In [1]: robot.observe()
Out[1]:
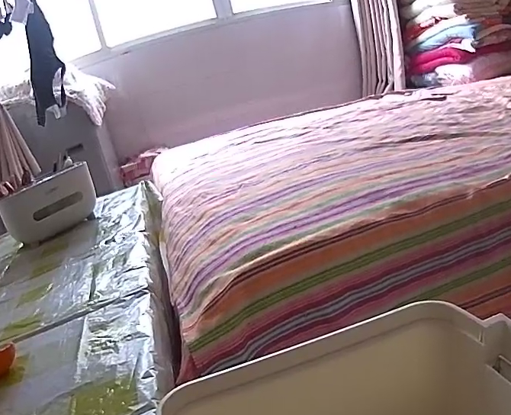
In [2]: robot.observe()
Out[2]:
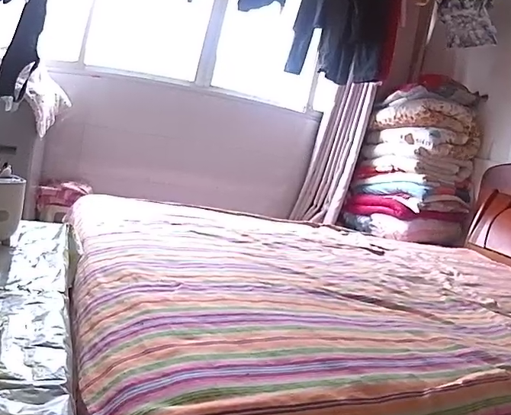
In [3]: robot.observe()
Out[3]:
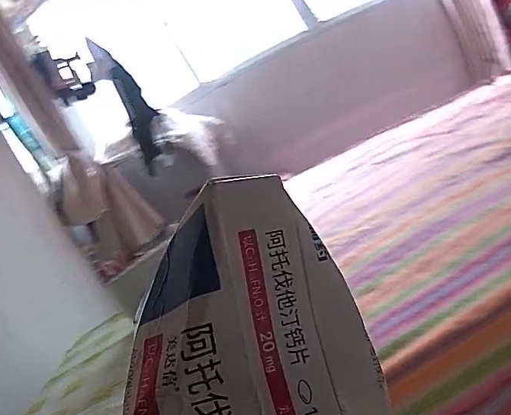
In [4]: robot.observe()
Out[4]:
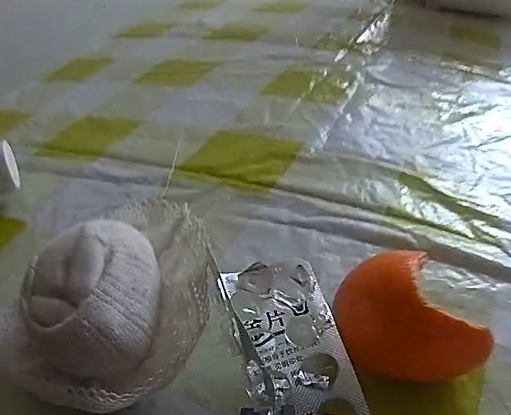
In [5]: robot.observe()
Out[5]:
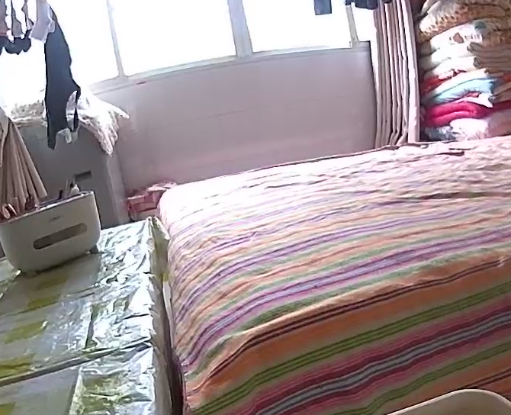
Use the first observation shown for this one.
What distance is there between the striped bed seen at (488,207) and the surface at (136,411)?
roughly 449 mm

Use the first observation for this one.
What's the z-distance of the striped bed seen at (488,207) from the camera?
The striped bed seen at (488,207) sits about 515 mm away.

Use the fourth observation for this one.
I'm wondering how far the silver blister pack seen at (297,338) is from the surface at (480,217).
Roughly 123 mm.

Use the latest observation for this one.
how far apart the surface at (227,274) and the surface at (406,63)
Close to 2720 mm.

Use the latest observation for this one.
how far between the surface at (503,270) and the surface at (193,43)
I get 2732 mm.

